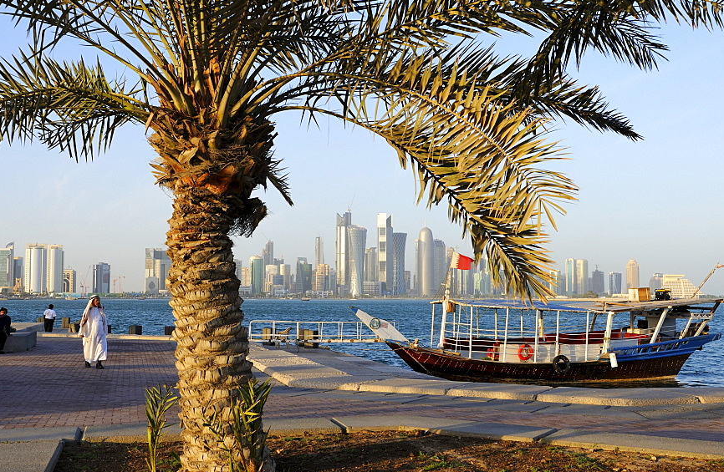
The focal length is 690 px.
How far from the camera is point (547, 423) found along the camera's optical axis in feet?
28.4

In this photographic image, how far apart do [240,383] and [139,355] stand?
14.7 m

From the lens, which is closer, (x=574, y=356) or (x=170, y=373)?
(x=170, y=373)

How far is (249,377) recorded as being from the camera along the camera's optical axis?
5.65 m

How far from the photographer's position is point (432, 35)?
19.9ft

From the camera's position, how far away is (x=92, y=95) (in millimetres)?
6635

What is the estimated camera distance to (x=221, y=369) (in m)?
5.43

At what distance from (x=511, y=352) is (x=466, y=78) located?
54.9 ft

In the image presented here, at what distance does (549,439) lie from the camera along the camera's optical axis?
698 cm

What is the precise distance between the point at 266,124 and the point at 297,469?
9.68ft

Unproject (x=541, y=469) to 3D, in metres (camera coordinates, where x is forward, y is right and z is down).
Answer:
(5.82, 1.52, 1.99)

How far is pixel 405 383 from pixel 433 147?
726 centimetres

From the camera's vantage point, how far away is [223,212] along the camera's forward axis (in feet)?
18.4

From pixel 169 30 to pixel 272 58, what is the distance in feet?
3.90

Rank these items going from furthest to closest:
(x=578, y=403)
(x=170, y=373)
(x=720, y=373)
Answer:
(x=720, y=373), (x=170, y=373), (x=578, y=403)

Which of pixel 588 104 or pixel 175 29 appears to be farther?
pixel 588 104

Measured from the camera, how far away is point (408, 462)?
6.01 meters

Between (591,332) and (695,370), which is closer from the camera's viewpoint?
(591,332)

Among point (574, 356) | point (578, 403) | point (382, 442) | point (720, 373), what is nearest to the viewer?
point (382, 442)

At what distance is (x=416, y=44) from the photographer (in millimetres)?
6114

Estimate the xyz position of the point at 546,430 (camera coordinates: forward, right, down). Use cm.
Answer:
(738, 198, 210)

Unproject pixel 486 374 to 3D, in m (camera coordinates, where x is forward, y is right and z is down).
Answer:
(20.98, 3.79, 4.24)

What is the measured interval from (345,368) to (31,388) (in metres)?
7.37
